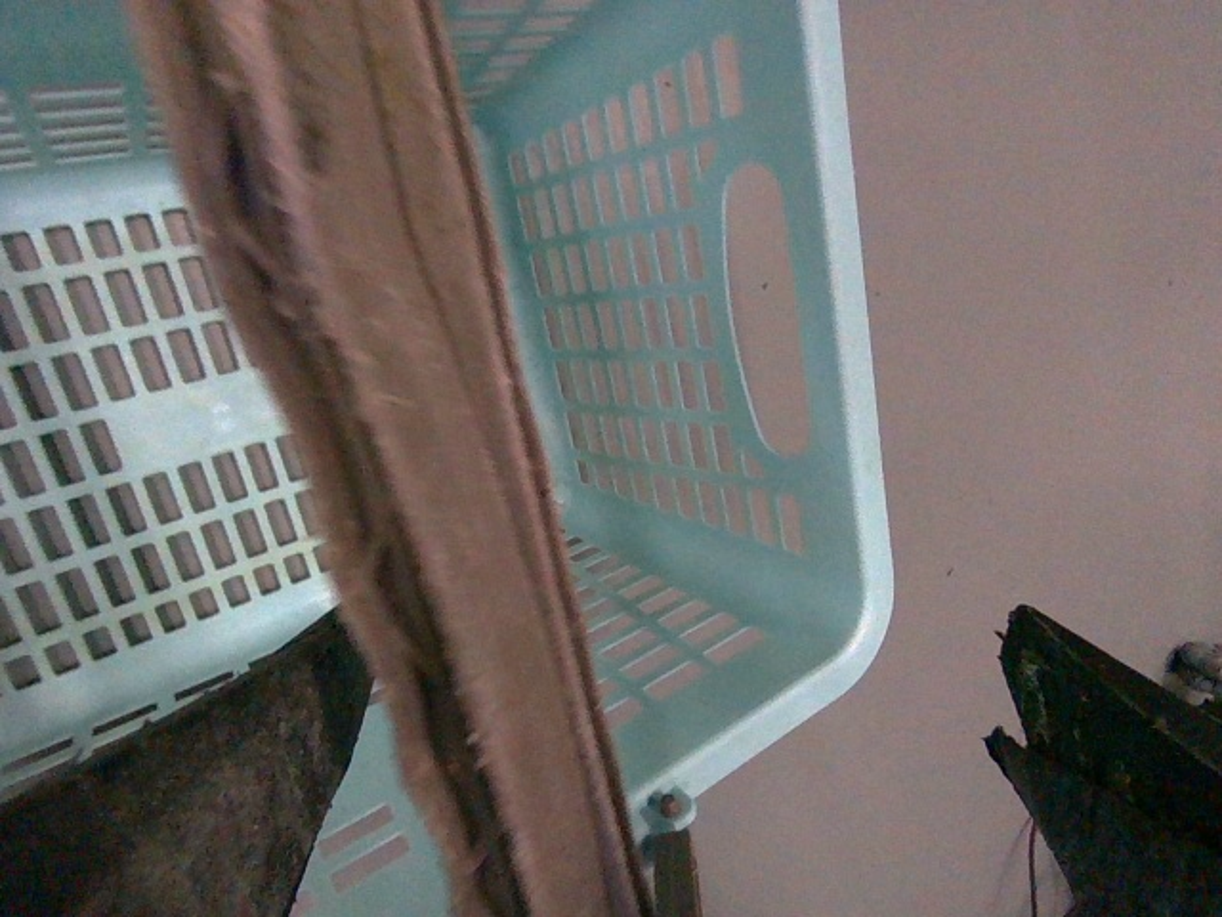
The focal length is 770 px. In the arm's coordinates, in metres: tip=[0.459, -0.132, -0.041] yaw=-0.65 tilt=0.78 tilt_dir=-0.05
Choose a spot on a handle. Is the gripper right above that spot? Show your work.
Handle: at (382, 381)
Where the gripper would land: (197, 448)
Error right in the image ≈ -0.043 m (as if seen from straight overhead; perspective puts the point's pixel right of the landing spot)
Error up in the image ≈ 0.032 m
Image right, in the arm's axes = (cos(yaw), sin(yaw)) = (cos(-0.65), sin(-0.65)) = (0.796, -0.605)
Image up, in the arm's axes = (-sin(yaw), cos(yaw)) = (0.605, 0.796)
Move = error right × image right + error up × image up = -0.043 × (0.796, -0.605) + 0.032 × (0.605, 0.796) = (-0.015, 0.051) m
Goal = tip + move = (0.459, -0.132) + (-0.015, 0.051) = (0.444, -0.081) m
Length of the move = √((-0.015)² + 0.051²) = 0.053 m
Lined up (within 0.02 m)? 0.053 ≥ 0.02, so no
